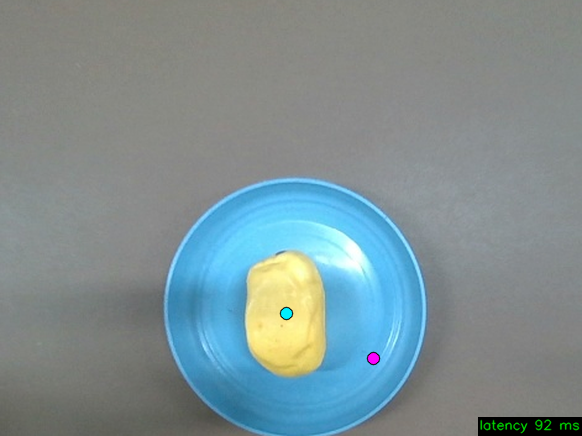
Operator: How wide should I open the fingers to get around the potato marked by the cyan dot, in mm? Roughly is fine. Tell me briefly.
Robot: Maybe 56mm.
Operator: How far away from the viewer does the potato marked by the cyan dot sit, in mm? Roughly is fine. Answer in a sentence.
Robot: It's about 330mm away.
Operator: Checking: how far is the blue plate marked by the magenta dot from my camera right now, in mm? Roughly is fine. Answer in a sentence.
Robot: I'd say 371mm.
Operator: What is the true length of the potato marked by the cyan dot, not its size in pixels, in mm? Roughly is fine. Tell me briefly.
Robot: Estimated 89mm.
